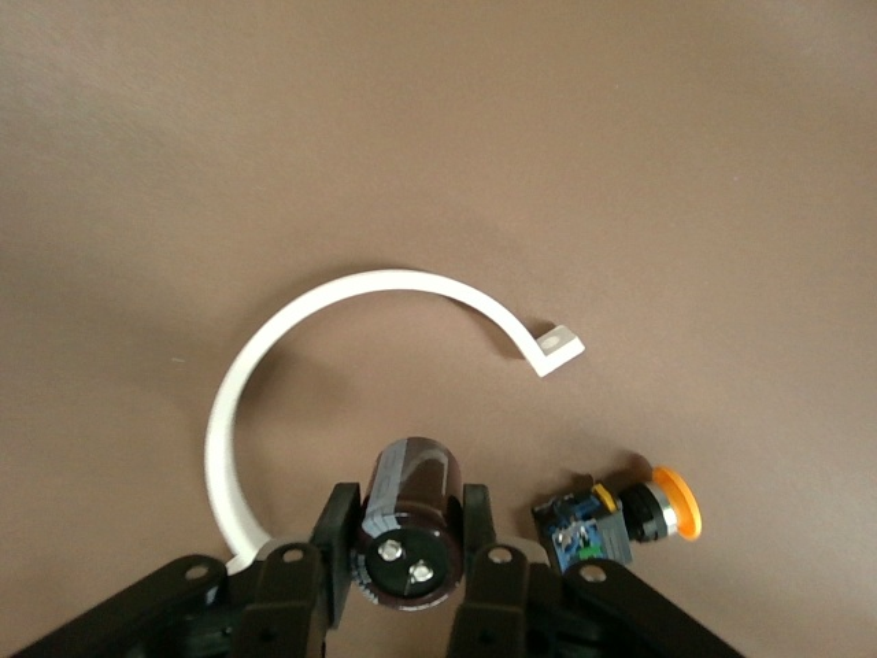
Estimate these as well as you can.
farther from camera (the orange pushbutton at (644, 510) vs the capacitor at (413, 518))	the orange pushbutton
